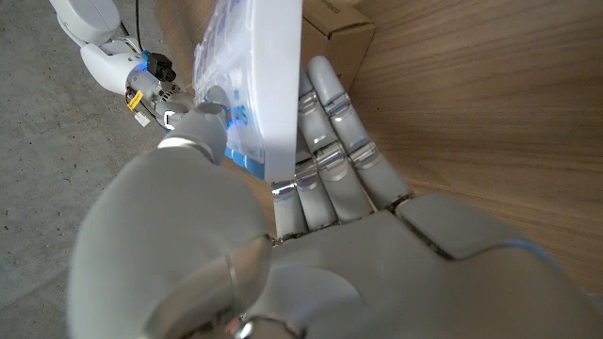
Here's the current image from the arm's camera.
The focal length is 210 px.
<question>Estimate the real-world distance between the medicine box located at (268, 85) and the point at (50, 201). Use inches. Leave out the unit.</question>
<answer>33.8</answer>
<question>I want to know how far the medicine box located at (268, 85) is from the camera. Use inches. Leave out the unit.</question>
<answer>3.4</answer>
<question>For this image, is the camera closer to the packing box located at (344, 34) or not, when compared with the point at (322, 215)?</question>
<answer>no</answer>
<question>Say which is nearer to the lens: the point at (50, 201) or the point at (416, 94).</question>
<answer>point at (416, 94)</answer>
<question>Determine the distance from the packing box located at (344, 34) to the point at (418, 185). Use inches. Leave out the unit.</question>
<answer>6.9</answer>
<question>Which one is deeper in the image, the point at (99, 113) or the point at (473, 138)?</question>
<answer>point at (99, 113)</answer>
<question>At what distance from the camera does the point at (418, 185) appear? Use inches. Leave out the unit.</question>
<answer>9.9</answer>
